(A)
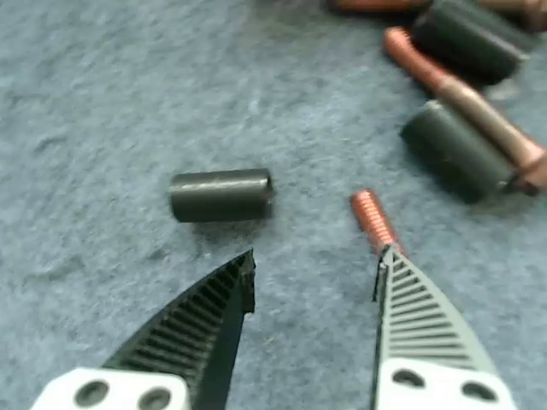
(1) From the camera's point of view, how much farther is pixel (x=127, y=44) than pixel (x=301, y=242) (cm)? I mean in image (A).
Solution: 2.2 cm.
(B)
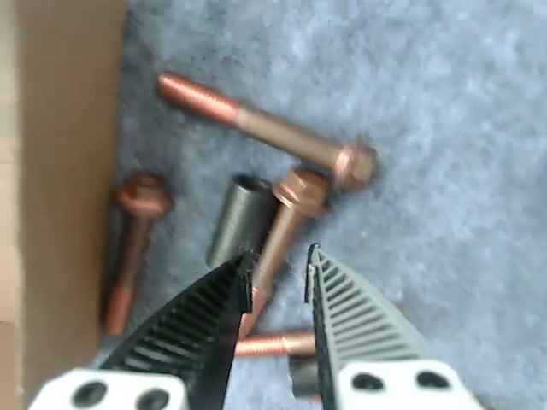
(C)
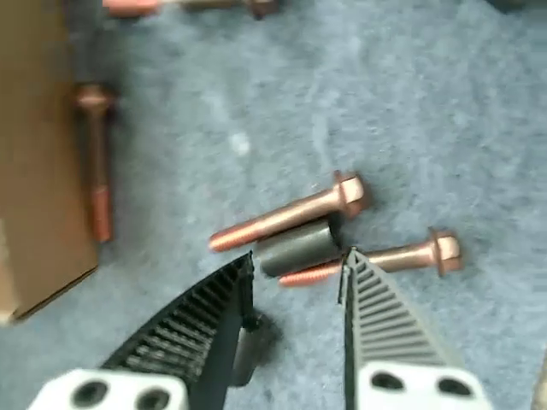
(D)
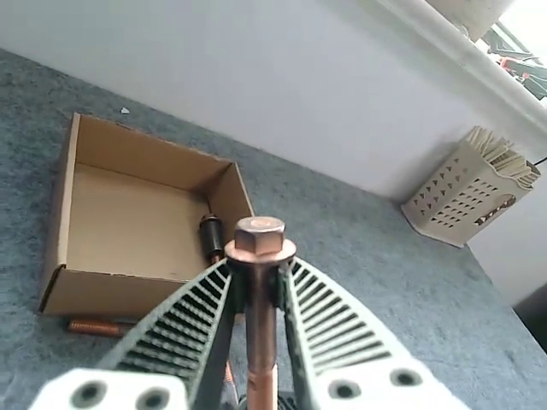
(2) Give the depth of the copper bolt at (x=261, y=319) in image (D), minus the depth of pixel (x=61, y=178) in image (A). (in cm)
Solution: -4.6 cm.
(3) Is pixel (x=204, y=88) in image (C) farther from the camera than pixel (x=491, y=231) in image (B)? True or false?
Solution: True.
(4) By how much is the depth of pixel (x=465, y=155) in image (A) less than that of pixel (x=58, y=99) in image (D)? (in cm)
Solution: 26.9 cm.
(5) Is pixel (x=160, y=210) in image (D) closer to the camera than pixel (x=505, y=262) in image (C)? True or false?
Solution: False.
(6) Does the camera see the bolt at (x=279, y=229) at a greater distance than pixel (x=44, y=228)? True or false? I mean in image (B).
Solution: True.
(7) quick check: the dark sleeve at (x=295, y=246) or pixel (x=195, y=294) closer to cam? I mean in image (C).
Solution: Pixel (x=195, y=294).
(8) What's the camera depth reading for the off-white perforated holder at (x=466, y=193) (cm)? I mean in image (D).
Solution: 60.9 cm.
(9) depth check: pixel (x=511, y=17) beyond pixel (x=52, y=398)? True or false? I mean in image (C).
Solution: True.
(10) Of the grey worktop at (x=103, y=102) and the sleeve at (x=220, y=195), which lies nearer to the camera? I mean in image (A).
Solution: The sleeve.
